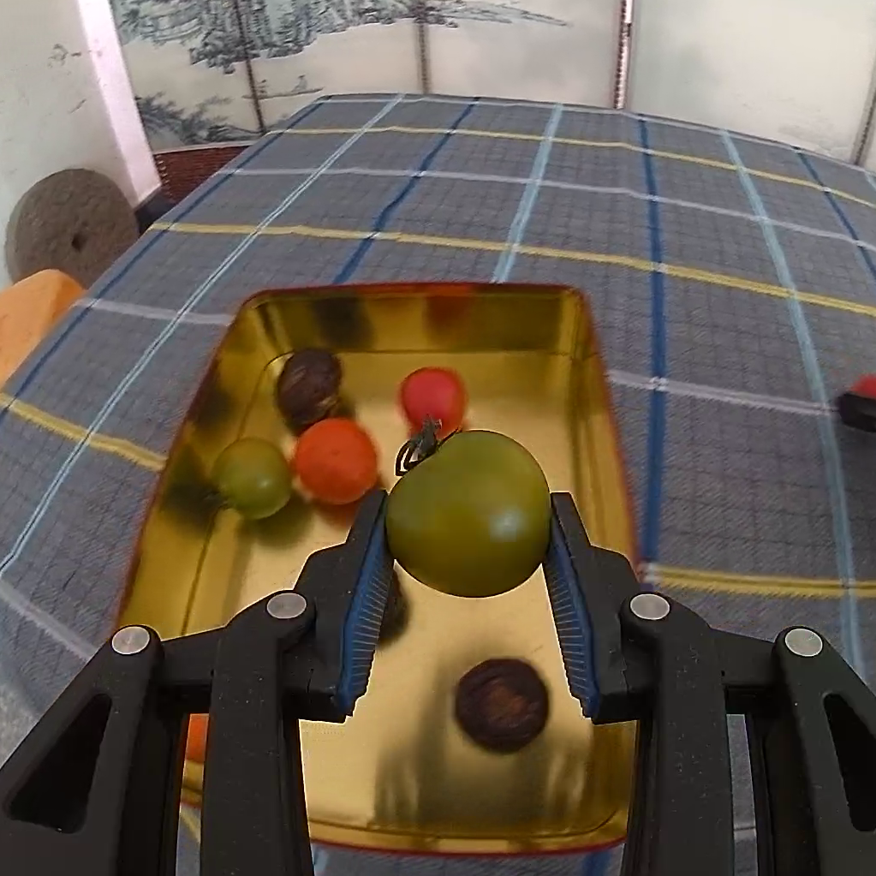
**Would a left-to-right scan of this photo reach the small green fruit at (253, 476) before the large green tomato at (466, 517)?**
yes

**Answer true or false: the grey round disc is to the right of the large green tomato at (466, 517).**
false

**Between saying the gold-lined toffee tin at (598, 389) is on the photo's right and saying it is on the photo's left, which is the mistake, the second or the first?**
the second

**If the image is cropped to the columns between its left edge and the grey round disc's center, is the small green fruit at (253, 476)'s center inside the crop?**
no

**Which of the grey round disc or the small green fruit at (253, 476) would a wiper moving downward from the image's top border reach sooner?**
the grey round disc

